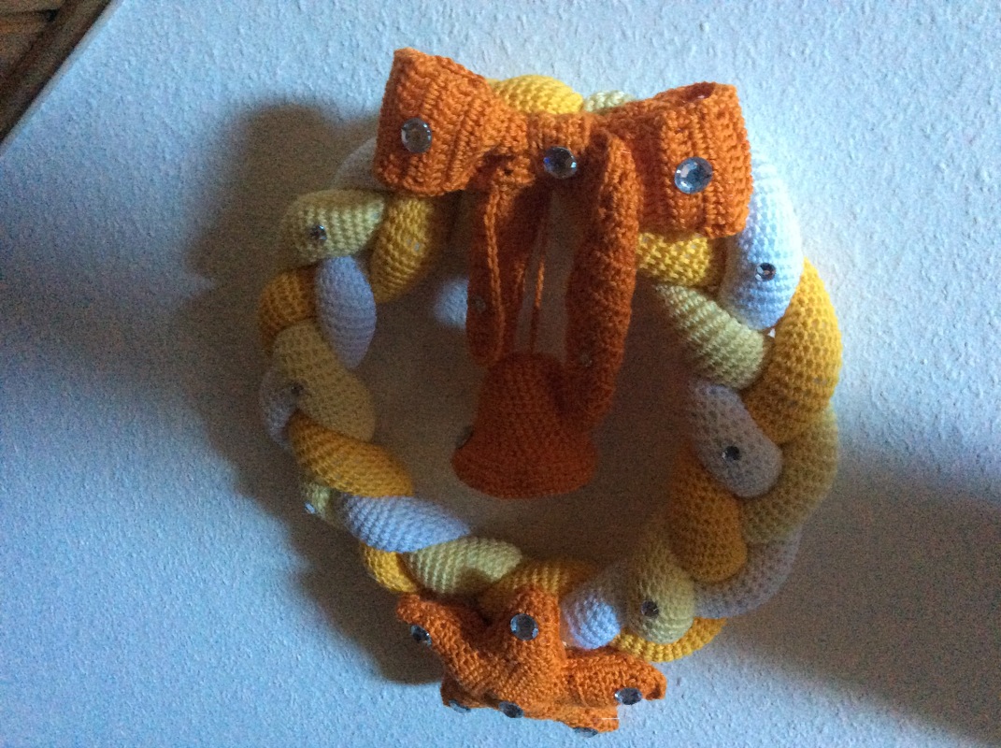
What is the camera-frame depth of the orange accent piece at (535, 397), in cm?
53.0
